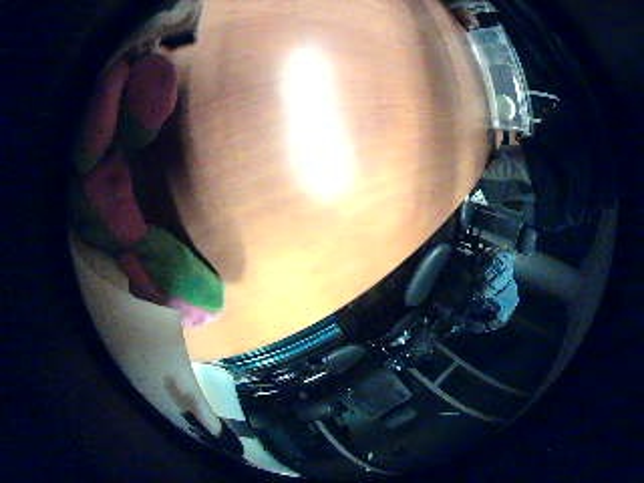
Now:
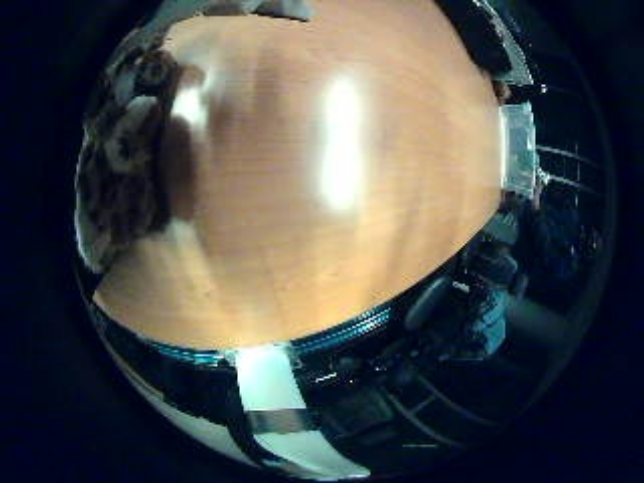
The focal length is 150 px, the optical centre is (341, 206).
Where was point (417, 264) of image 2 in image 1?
[318, 290]
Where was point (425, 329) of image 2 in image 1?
[432, 300]
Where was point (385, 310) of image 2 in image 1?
[329, 326]
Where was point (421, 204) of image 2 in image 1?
[248, 198]
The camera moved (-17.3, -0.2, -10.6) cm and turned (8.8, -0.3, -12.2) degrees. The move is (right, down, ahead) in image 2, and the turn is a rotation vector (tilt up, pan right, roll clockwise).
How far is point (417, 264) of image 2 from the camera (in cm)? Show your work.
Match in image 1: (318, 290)
Lens distortion: too large to triangulate
Estimated depth ≈ 23.1 cm
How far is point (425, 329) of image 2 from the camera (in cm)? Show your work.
Match in image 1: (432, 300)
Lens distortion: too large to triangulate
Estimated depth ≈ 98.2 cm
